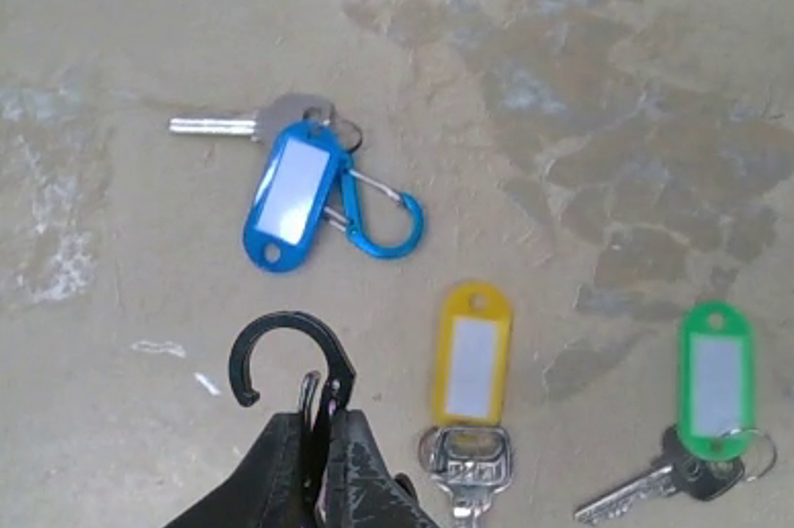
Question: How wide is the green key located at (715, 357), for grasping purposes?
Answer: Around 0.9 inches across.

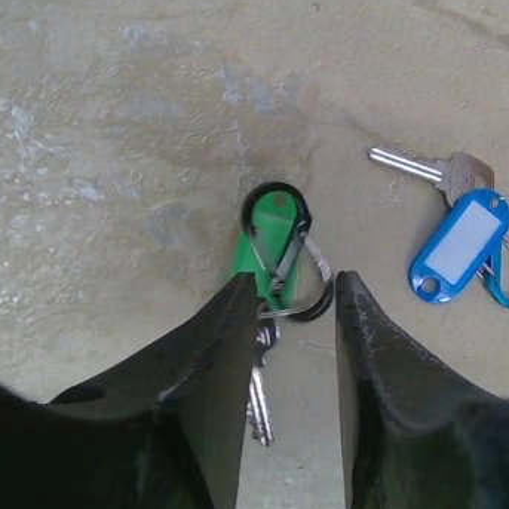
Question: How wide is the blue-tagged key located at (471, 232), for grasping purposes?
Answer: Around 0.9 inches across.

